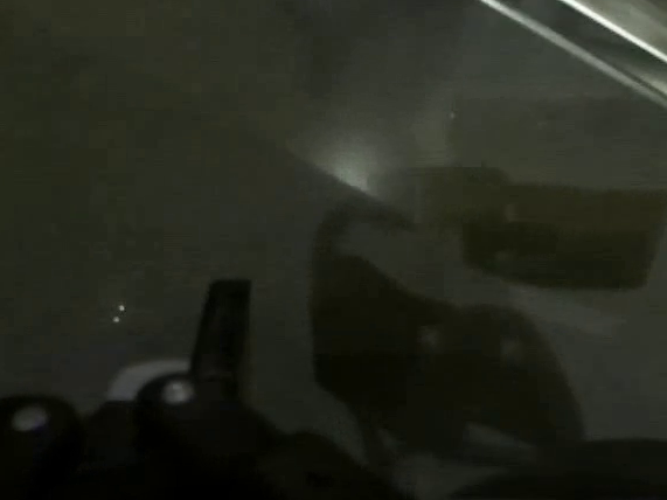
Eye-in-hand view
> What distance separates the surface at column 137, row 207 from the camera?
Somewhere near 23.7 cm.
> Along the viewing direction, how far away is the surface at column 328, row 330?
Maybe 25.2 cm.
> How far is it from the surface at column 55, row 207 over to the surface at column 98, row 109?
Around 3.6 cm.
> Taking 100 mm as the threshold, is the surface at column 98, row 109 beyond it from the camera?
Yes
